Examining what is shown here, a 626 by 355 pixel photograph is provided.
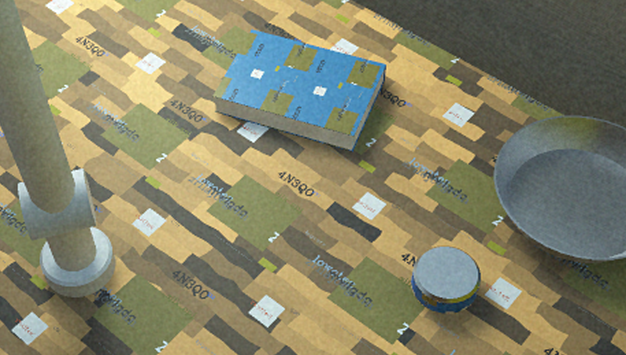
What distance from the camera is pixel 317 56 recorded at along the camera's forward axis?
56.80 inches

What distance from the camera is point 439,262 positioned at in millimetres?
1222

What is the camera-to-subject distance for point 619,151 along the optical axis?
1356mm

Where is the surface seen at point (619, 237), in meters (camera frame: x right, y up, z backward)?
(0.405, -0.080, -1.285)

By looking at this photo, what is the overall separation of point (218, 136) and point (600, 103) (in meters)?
0.614

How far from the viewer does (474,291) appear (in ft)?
3.938

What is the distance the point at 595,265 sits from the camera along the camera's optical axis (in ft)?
4.145

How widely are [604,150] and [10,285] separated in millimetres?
840

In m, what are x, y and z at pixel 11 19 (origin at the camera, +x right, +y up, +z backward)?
(-0.277, 0.145, -0.860)

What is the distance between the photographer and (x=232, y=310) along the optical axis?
1.217 meters

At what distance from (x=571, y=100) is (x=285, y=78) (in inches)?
19.22

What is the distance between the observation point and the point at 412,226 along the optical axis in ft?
4.259

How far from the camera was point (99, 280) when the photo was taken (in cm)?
121.5

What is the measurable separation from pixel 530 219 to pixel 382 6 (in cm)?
59.0

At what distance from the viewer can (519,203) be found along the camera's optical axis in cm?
131.8

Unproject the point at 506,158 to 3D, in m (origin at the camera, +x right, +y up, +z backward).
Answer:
(0.265, 0.026, -1.329)
